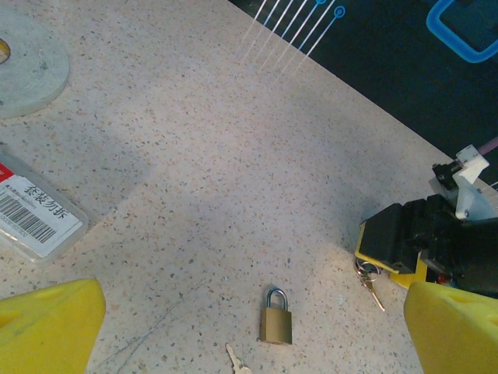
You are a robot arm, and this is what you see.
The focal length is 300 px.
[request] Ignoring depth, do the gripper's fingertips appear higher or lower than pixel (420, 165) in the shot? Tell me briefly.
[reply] In the shot, the gripper's fingertips appear lower than pixel (420, 165).
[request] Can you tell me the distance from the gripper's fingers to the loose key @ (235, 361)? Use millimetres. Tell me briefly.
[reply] The gap between the jaw tips and the loose key @ (235, 361) is about 149 millimetres.
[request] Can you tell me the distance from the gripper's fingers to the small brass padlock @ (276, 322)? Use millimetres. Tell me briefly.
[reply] The gap between the jaw tips and the small brass padlock @ (276, 322) is about 158 millimetres.
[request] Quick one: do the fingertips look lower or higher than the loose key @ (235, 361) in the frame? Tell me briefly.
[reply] In the frame, the fingertips appear higher than the loose key @ (235, 361).
